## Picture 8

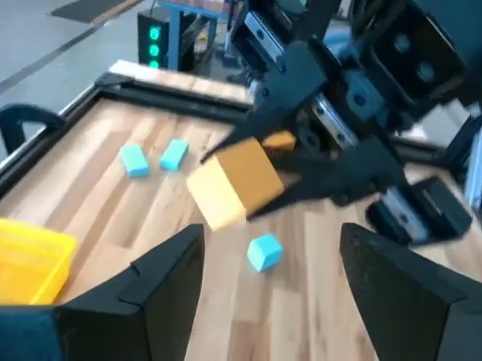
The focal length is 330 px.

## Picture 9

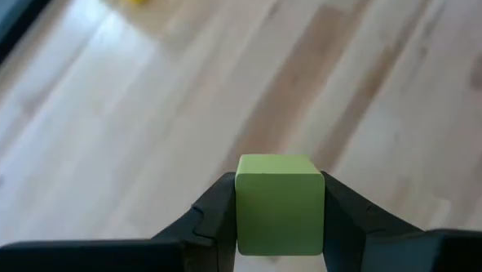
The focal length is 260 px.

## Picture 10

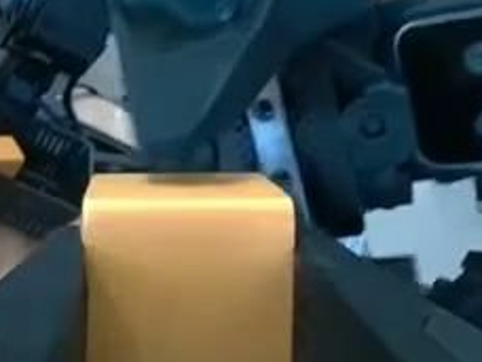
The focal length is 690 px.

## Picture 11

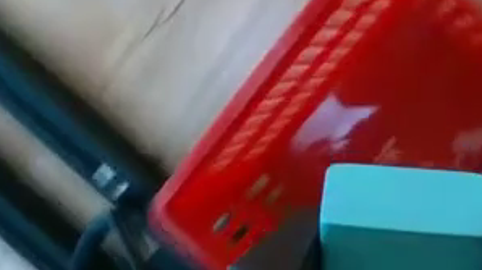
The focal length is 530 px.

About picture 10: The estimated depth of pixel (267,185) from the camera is 11.0 centimeters.
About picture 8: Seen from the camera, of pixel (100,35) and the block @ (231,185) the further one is pixel (100,35).
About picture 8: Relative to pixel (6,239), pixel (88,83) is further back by 233.4 centimeters.
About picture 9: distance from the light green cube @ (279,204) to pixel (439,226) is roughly 17.6 centimeters
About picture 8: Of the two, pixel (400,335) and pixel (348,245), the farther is pixel (348,245).
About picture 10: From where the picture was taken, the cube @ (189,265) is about 9.9 centimeters away.
